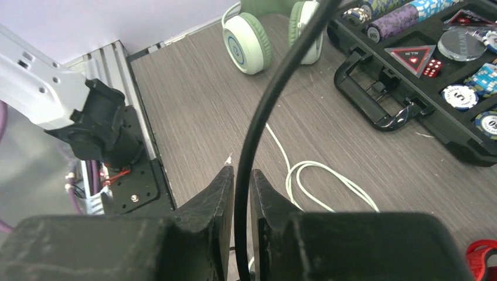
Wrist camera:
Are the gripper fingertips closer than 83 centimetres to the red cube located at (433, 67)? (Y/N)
Y
